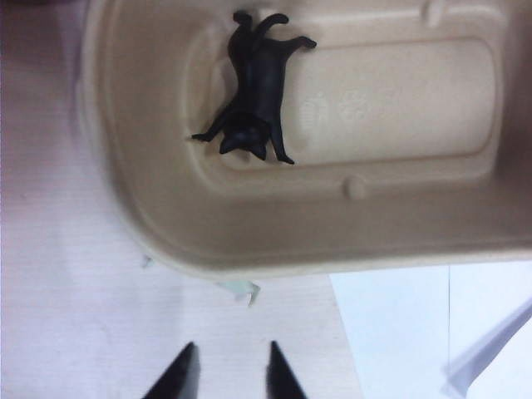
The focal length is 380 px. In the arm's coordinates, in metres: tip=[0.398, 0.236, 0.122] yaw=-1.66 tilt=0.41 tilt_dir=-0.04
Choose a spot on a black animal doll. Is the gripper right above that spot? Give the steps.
Black animal doll: pixel (250, 120)
Where the gripper would land: (249, 286)
Gap right in the image ≈ -0.003 m
Gap up in the image ≈ 0.060 m
Image right, in the arm's axes = (cos(yaw), sin(yaw)) = (cos(-1.66), sin(-1.66)) = (-0.089, -0.996)
Image up, in the arm's axes = (-sin(yaw), cos(yaw)) = (0.996, -0.089)
Move = gap right × image right + gap up × image up = -0.003 × (-0.089, -0.996) + 0.060 × (0.996, -0.089) = (0.060, -0.002) m
Goal = tip + move = (0.398, 0.236) + (0.060, -0.002) = (0.458, 0.234) m
Distance to move = √(0.060² + (-0.002)²) = 0.060 m
Lined up (within 0.02 m)? 0.060 ≥ 0.02, so no
